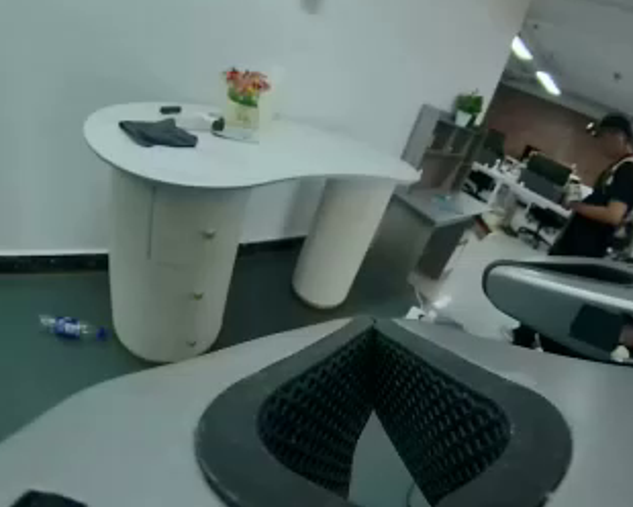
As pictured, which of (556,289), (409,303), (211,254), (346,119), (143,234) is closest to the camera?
(556,289)

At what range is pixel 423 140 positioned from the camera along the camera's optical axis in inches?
66.58

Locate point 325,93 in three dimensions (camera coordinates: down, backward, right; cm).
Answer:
(-71.0, -125.5, 2.8)

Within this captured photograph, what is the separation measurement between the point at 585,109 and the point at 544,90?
2.515ft

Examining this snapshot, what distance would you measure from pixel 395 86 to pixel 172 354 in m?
1.56

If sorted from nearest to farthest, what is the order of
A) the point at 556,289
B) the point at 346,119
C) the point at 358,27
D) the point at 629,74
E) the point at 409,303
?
1. the point at 556,289
2. the point at 358,27
3. the point at 346,119
4. the point at 409,303
5. the point at 629,74

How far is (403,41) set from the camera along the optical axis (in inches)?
49.79

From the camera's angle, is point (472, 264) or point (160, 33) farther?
point (472, 264)

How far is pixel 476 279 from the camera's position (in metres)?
2.52

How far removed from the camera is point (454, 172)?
6.983 feet

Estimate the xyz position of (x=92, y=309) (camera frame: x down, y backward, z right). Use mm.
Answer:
(251, -1116, -850)

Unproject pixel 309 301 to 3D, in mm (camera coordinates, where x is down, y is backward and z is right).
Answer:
(229, -1521, -35)

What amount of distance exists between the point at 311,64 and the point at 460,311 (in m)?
1.87

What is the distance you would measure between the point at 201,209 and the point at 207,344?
59.9 centimetres

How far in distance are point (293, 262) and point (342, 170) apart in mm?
877

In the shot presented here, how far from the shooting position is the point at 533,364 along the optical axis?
79mm

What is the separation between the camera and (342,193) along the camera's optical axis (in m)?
1.19

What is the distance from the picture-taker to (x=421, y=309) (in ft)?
5.71

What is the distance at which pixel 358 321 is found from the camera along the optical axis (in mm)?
111

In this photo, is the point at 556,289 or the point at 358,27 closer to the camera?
the point at 556,289

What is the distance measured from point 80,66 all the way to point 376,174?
1.03m

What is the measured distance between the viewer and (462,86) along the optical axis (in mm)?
1721
